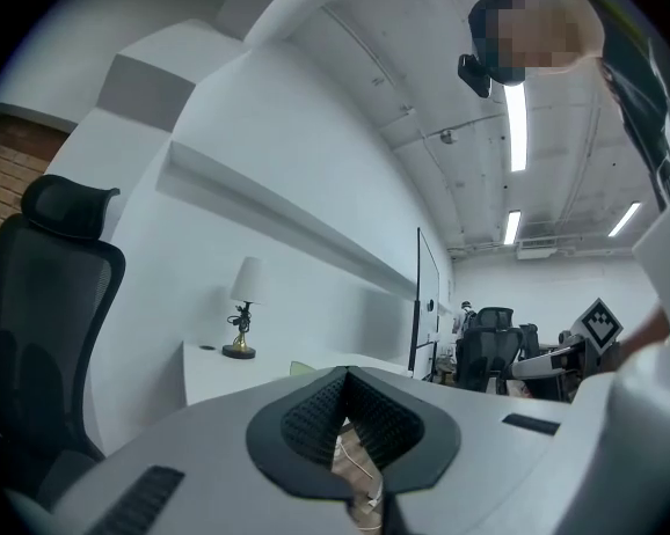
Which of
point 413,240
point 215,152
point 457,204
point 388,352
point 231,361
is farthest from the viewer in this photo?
point 457,204

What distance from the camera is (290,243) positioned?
1.038m

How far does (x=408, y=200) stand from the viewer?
7.599 ft

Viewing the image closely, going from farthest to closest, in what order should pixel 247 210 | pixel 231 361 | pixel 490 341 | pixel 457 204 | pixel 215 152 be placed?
1. pixel 457 204
2. pixel 490 341
3. pixel 247 210
4. pixel 215 152
5. pixel 231 361

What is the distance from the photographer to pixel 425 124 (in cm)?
163.9

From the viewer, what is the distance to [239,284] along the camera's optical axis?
24.50 inches

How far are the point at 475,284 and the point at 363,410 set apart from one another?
6060 millimetres

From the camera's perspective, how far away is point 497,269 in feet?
13.331

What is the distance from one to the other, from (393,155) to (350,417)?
2.774 meters

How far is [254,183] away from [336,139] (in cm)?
89.4

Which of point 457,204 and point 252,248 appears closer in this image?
point 252,248

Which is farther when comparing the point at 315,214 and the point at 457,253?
the point at 457,253

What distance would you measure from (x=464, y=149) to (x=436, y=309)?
248.6 centimetres

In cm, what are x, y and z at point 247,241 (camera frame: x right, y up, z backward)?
(-44.6, 13.6, -84.6)

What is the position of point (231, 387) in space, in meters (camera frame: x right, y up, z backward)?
(-0.253, -0.282, -0.333)

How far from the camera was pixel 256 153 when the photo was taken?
29.56 inches

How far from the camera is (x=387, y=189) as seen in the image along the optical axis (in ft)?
5.942

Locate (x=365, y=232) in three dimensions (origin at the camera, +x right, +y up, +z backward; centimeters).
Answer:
(24.3, 28.4, -136.8)

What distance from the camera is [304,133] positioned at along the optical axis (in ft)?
3.280

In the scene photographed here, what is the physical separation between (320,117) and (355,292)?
144.3cm

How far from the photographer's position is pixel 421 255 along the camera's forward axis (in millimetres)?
1289

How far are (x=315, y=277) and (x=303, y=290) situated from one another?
0.441 feet

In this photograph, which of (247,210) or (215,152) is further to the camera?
(247,210)
